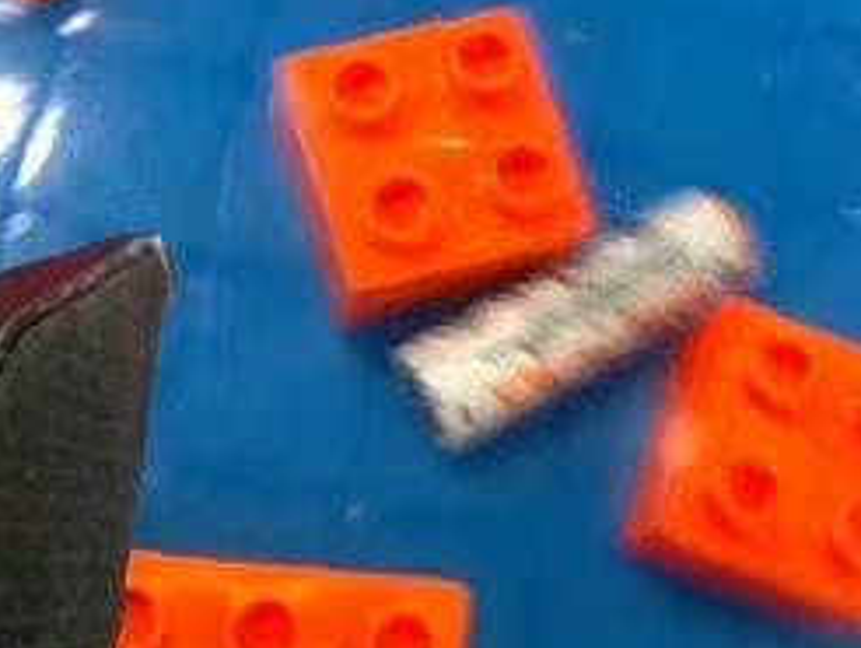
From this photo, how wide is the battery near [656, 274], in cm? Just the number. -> 1.3
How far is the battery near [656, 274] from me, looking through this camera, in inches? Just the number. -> 6.5
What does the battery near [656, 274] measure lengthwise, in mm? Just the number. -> 45
